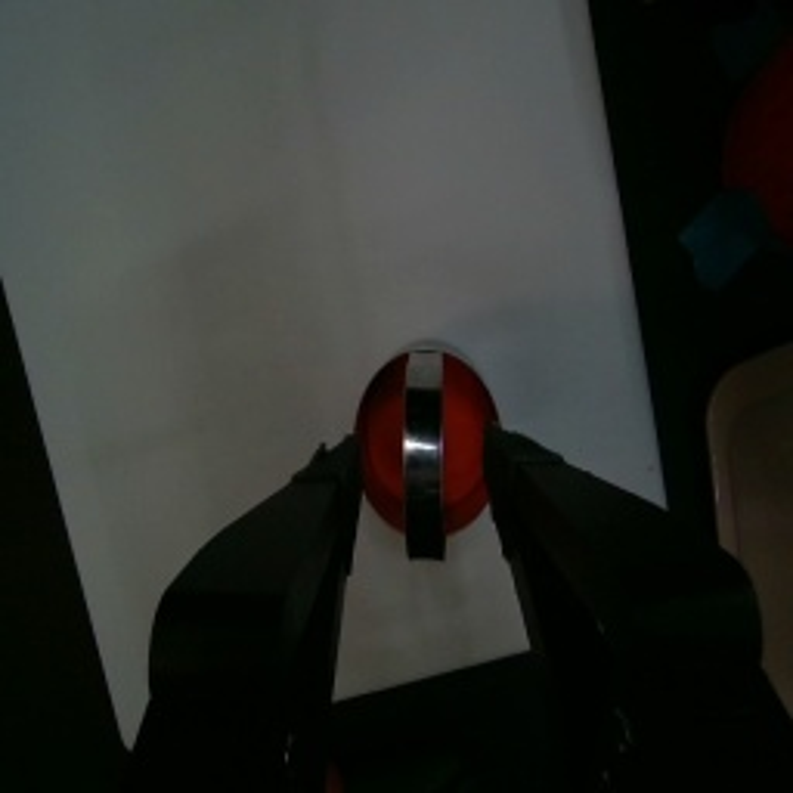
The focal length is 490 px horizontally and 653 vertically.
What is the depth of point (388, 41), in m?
0.175
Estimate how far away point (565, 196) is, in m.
0.176
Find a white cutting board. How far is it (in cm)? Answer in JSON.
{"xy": [221, 218], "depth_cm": 18.8}
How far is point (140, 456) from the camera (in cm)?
20.4
